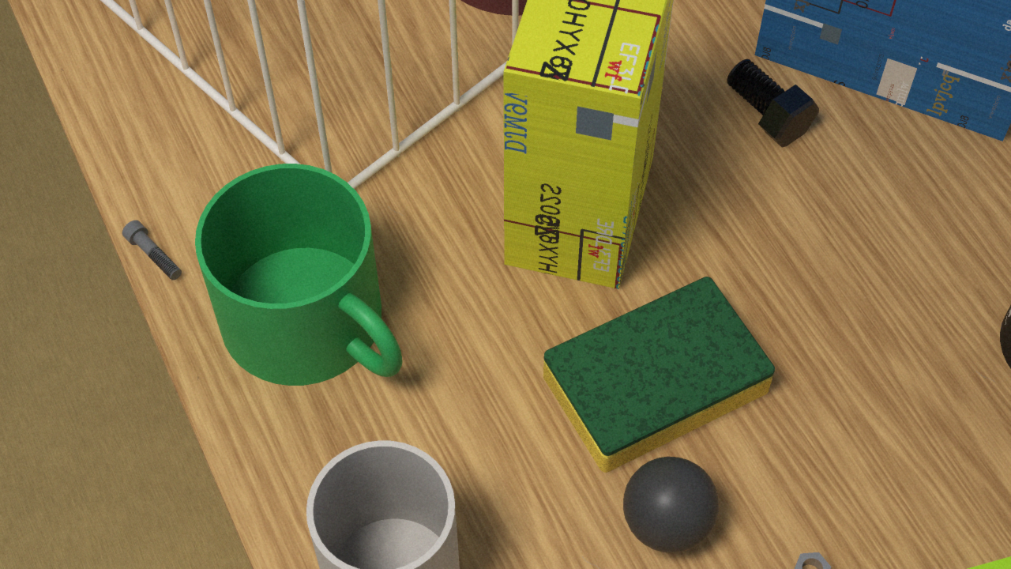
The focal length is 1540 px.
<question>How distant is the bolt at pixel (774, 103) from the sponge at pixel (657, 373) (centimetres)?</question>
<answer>19.1cm</answer>
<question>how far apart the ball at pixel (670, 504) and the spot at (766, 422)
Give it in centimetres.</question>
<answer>10.0cm</answer>
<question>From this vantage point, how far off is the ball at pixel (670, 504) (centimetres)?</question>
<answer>73.7cm</answer>
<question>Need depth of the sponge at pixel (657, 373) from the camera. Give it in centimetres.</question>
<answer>79.7cm</answer>
